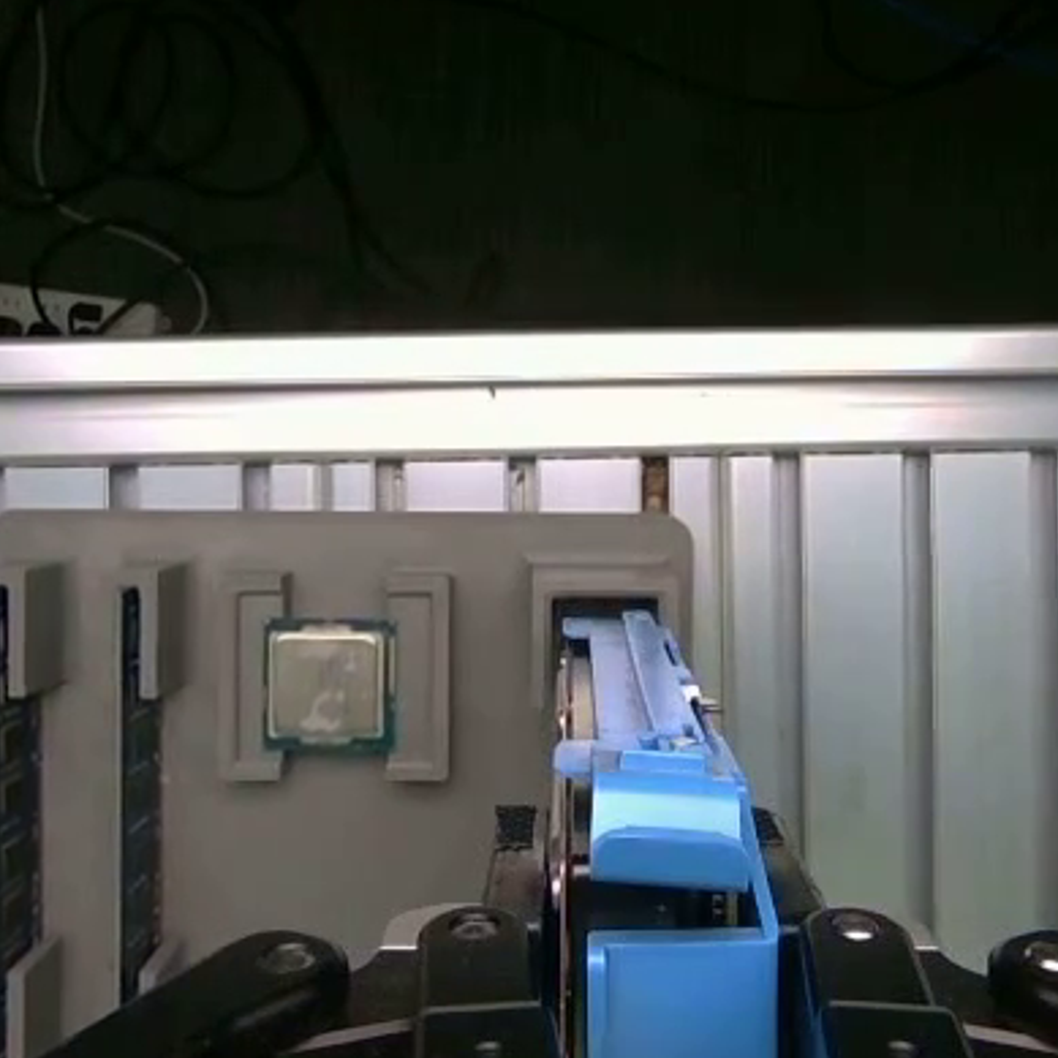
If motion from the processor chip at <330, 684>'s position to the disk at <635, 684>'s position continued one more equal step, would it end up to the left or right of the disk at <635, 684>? right
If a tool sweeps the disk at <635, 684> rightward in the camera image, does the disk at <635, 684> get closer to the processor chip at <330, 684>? no
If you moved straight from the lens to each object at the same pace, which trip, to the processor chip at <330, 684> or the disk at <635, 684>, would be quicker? the disk
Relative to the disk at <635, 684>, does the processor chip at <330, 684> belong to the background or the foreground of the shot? the background
